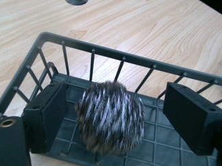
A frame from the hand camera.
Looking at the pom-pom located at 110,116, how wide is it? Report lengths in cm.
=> Around 5.3 cm, I'd say.
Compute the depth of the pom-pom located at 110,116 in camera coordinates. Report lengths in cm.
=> Close to 10.9 cm.
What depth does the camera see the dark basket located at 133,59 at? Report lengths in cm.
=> Estimated at 12.9 cm.
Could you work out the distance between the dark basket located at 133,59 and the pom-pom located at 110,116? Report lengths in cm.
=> About 5.3 cm apart.
